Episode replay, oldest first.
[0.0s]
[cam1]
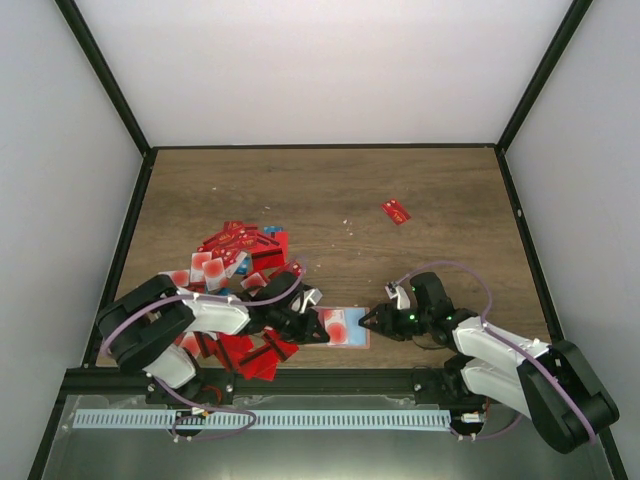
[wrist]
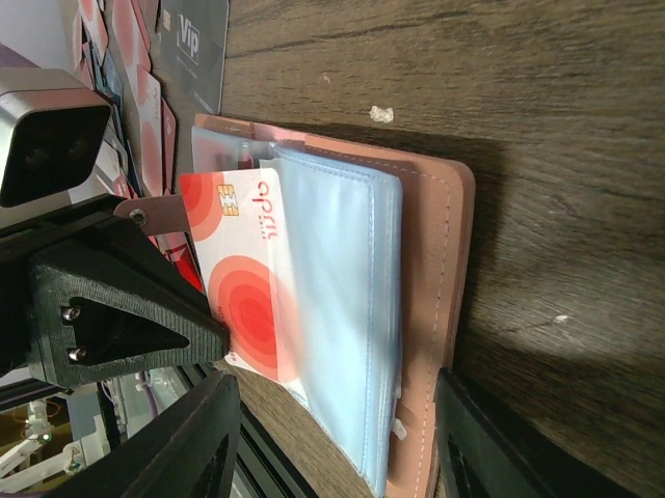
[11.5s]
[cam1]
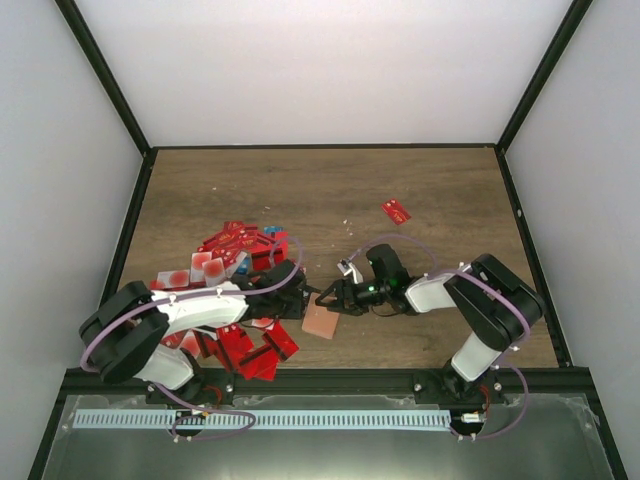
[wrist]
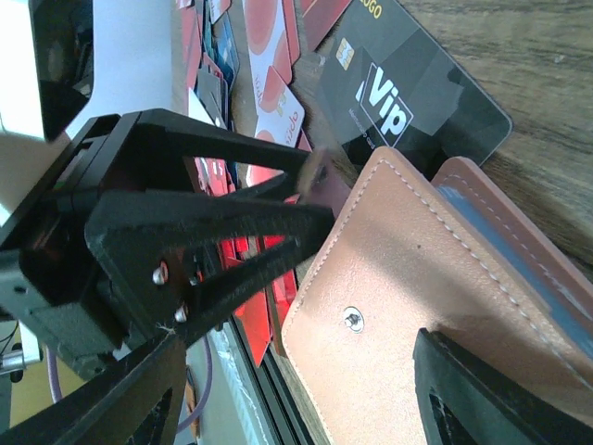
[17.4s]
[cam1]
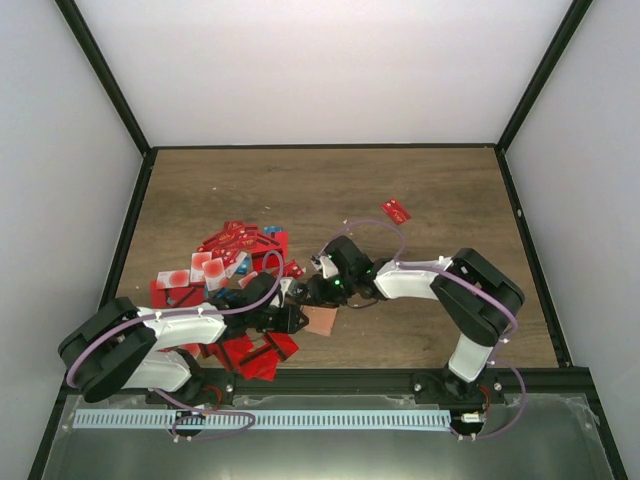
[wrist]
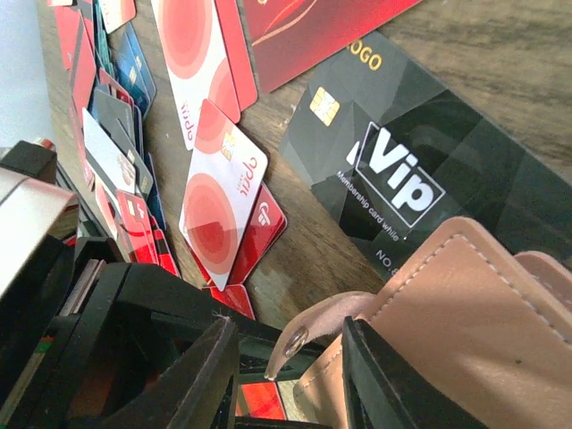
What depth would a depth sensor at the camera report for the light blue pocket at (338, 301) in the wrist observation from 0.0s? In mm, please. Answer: 114 mm
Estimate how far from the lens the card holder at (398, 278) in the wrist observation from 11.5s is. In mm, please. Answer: 99 mm
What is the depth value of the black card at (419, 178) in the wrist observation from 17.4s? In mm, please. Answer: 95 mm
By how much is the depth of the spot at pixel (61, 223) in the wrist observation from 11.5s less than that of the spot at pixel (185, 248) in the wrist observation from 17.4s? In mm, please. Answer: 109 mm
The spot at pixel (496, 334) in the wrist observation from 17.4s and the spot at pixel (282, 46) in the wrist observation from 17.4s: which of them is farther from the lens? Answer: the spot at pixel (282, 46) in the wrist observation from 17.4s
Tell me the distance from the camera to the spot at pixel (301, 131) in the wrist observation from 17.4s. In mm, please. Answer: 124 mm
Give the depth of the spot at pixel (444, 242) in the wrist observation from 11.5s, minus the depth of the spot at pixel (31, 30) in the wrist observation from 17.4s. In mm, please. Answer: -362 mm
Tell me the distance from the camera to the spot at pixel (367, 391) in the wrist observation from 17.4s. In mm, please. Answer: 74 mm
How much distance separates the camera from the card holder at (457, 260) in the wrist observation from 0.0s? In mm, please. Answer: 84 mm
